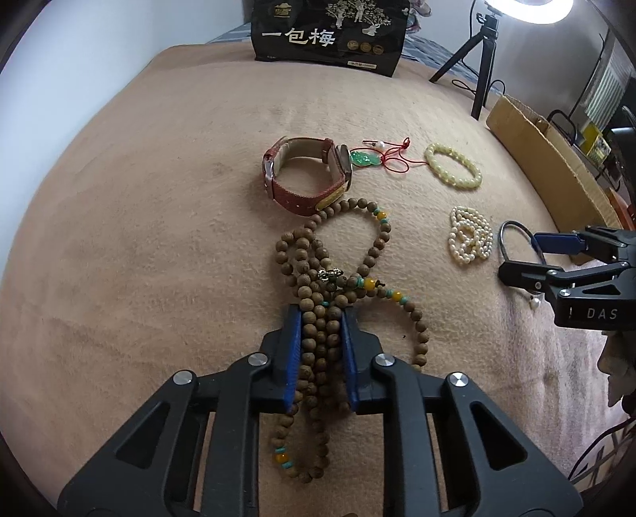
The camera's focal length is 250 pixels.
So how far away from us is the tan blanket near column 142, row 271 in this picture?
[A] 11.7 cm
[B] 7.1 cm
[A] 11.7 cm
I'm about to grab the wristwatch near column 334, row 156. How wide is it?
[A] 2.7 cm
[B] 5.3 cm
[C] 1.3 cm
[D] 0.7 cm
[B] 5.3 cm
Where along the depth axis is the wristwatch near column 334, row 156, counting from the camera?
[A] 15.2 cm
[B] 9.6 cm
[A] 15.2 cm
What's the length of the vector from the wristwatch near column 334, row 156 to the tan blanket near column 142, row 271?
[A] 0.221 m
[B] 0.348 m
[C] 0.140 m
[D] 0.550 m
[C] 0.140 m
